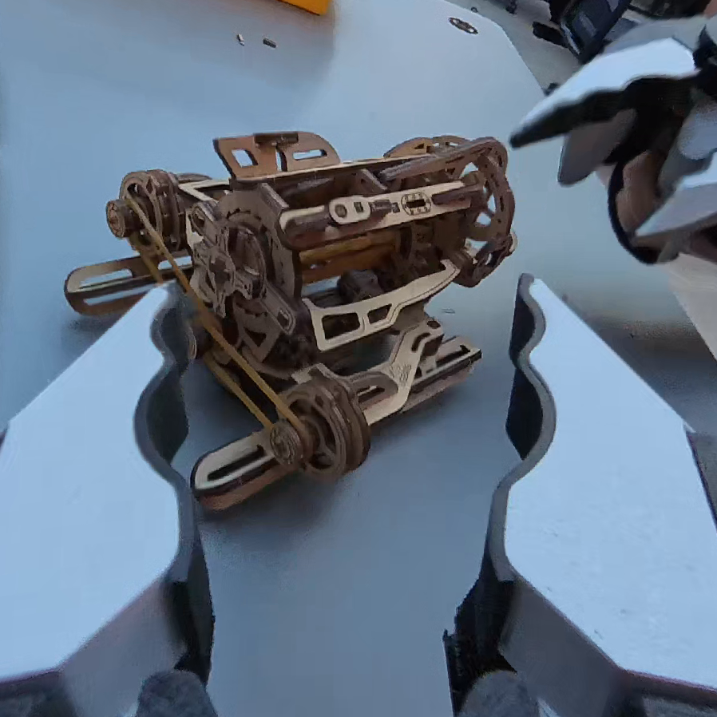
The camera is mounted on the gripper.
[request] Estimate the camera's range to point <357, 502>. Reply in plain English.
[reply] It's roughly 212 millimeters from the lens.
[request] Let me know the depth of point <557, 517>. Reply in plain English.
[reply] It's roughly 78 millimeters from the lens.
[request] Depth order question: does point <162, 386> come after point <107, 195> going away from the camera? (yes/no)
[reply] No
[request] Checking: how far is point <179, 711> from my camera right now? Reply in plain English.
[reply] Close to 59 millimeters.
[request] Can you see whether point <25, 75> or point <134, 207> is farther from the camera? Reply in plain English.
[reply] Point <25, 75> is more distant.
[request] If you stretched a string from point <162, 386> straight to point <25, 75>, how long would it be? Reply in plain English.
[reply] About 287 millimeters apart.
